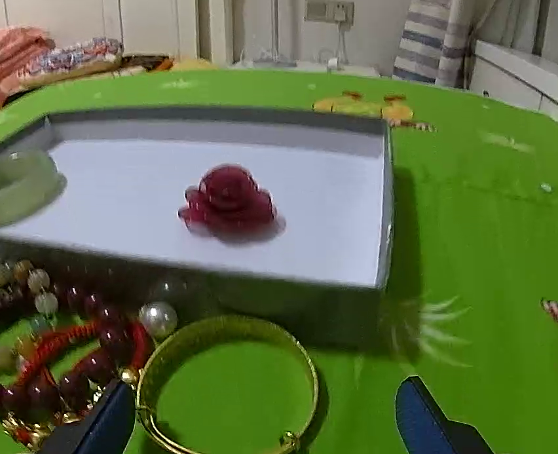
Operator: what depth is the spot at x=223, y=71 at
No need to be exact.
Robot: 54 centimeters.
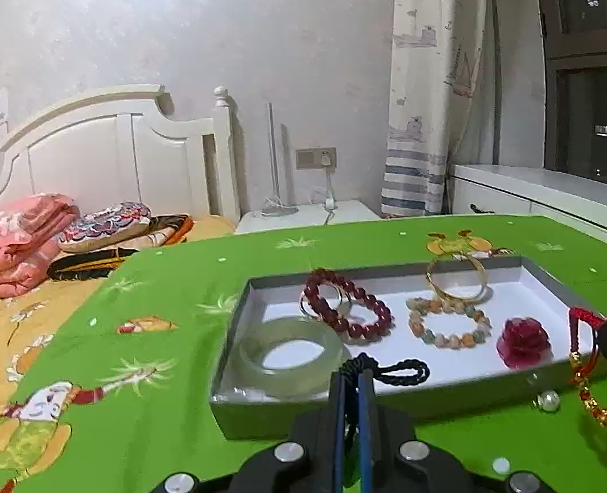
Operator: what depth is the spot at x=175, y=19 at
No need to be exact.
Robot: 129 centimeters.
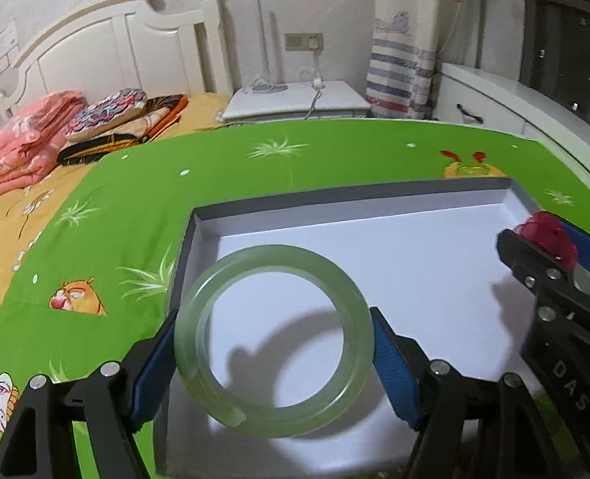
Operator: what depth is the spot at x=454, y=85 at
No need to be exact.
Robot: 62 centimeters.
